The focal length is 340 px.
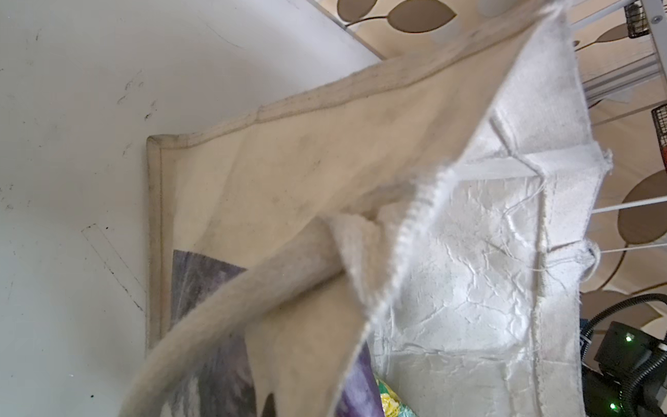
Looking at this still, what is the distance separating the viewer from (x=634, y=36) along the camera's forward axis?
465mm

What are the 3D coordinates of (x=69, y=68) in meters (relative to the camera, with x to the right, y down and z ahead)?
(-0.224, -0.111, 0.269)

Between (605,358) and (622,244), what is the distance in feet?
1.098

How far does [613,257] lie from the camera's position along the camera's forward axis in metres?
0.753

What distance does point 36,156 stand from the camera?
238mm

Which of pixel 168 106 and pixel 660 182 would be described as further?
pixel 660 182

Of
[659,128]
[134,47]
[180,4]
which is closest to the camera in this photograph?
[134,47]

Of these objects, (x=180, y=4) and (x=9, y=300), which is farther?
(x=180, y=4)

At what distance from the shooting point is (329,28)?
562mm

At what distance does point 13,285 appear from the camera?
212mm

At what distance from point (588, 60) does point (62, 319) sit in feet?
3.087

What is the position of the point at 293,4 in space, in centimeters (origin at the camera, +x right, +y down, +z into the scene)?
(-6.2, -27.9, 50.7)

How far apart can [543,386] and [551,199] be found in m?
0.151

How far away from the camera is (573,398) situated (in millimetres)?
286

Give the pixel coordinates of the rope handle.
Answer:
[229,306]

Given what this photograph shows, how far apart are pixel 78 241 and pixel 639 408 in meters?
0.651

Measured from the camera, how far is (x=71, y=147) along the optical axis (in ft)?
0.843

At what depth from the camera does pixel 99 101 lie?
28.0 centimetres
